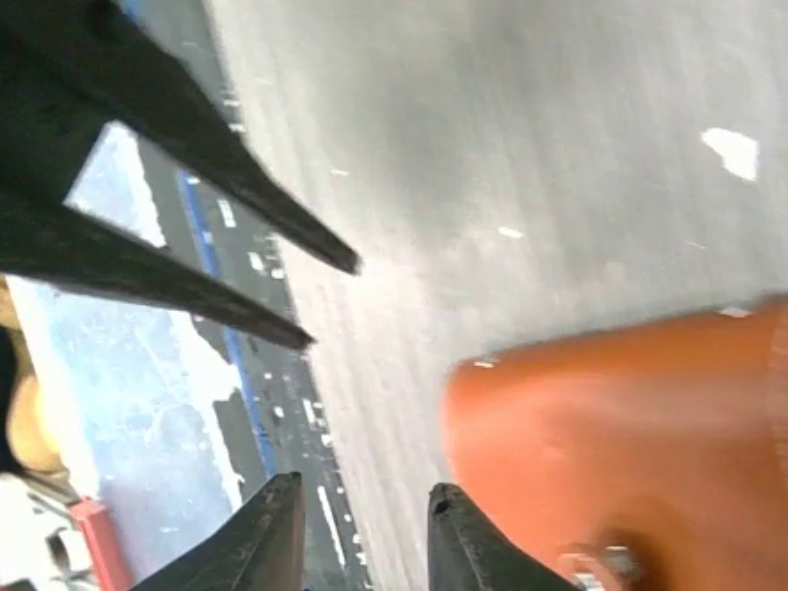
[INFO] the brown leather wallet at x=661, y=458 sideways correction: Right by 6.0 cm
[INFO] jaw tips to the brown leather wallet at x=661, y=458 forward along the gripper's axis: 0.9 cm
